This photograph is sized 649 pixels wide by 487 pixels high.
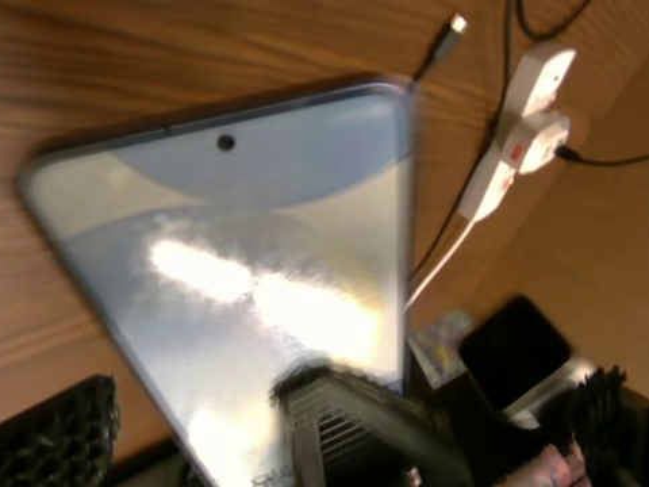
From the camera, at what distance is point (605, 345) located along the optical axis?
75.3cm

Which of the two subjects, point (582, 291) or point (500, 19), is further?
point (582, 291)

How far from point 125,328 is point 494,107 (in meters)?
0.36

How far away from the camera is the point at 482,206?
501 millimetres

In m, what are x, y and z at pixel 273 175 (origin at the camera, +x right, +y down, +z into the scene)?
(-0.029, -0.040, 0.259)

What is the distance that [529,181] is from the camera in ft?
2.17

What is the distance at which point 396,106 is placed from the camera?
310 millimetres

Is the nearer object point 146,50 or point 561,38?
point 146,50

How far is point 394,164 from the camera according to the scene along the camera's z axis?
0.35m

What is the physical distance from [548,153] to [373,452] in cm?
37.5

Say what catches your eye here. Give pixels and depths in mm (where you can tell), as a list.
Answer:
- charger [454, 27]: 290 mm
- worktop [37, 68]: 158 mm
- phone [239, 257]
- socket [525, 125]: 405 mm

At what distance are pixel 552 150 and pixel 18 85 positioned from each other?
16.95 inches

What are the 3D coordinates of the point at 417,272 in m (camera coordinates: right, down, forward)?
(0.121, 0.038, 0.573)

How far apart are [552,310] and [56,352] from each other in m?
0.80

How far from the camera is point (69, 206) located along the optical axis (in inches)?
7.80

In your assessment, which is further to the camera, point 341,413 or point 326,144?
point 326,144

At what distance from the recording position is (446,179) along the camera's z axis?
450 millimetres

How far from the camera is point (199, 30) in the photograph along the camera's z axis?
7.36 inches
